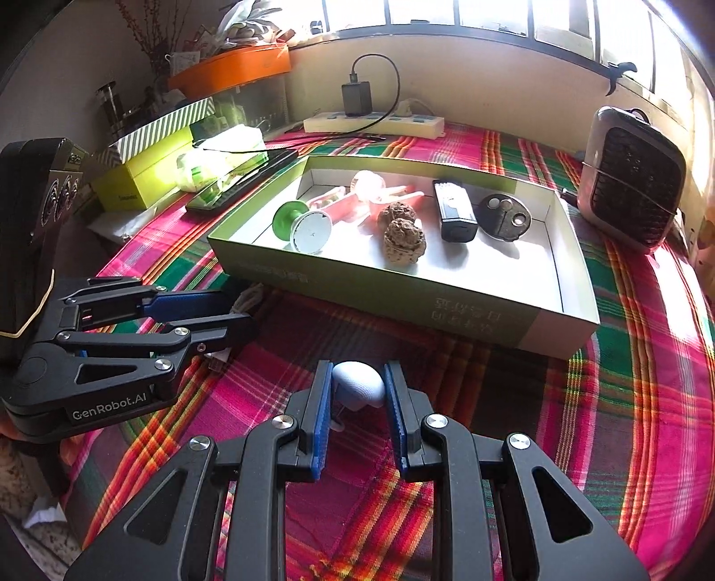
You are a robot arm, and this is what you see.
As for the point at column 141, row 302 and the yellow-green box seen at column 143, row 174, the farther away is the yellow-green box seen at column 143, row 174.
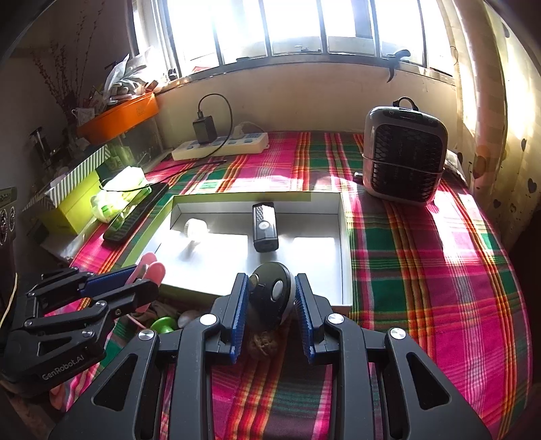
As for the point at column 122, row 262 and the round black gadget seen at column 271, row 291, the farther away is the point at column 122, row 262.
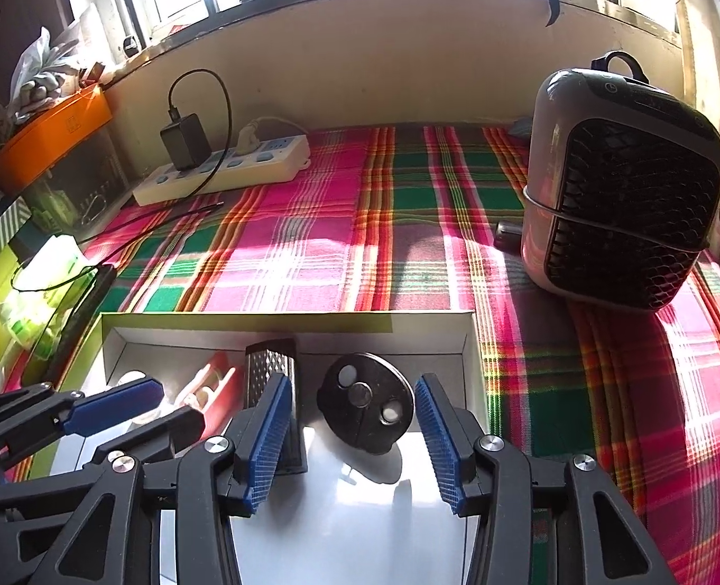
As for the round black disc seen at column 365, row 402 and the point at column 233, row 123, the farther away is the point at column 233, row 123.
